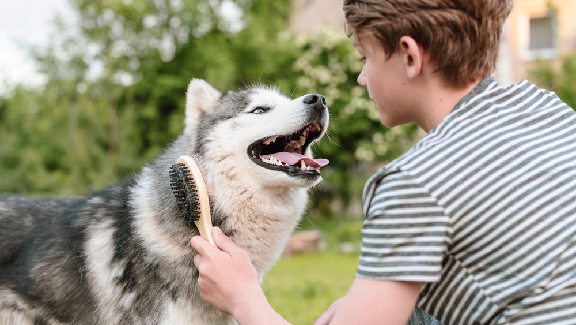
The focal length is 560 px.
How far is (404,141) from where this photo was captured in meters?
12.9

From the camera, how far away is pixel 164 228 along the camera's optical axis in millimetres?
2400

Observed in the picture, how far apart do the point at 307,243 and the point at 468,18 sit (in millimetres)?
8171

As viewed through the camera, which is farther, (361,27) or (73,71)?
(73,71)

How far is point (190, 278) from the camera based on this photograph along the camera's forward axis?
230 centimetres

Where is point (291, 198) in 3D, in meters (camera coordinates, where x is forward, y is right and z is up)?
(2.53, 0.01, -0.16)

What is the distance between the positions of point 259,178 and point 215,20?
1088 cm

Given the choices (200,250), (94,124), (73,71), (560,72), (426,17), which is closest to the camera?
(426,17)

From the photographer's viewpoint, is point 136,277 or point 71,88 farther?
point 71,88

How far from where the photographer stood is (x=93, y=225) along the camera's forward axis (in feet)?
8.54

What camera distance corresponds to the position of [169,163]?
263cm

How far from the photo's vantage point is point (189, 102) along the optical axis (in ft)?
8.98

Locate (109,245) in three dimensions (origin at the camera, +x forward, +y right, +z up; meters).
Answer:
(2.51, -0.81, -0.37)

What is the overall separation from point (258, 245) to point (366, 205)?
1.04 m

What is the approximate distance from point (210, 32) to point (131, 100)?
118 inches

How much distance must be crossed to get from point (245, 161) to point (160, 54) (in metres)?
10.1

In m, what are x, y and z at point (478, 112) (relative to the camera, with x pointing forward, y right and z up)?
(1.47, 0.50, 0.13)

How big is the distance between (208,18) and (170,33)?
942mm

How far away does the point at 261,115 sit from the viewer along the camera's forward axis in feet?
8.41

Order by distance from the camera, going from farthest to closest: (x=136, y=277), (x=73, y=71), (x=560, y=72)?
(x=560, y=72), (x=73, y=71), (x=136, y=277)

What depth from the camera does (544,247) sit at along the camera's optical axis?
1353 mm

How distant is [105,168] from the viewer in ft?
27.2
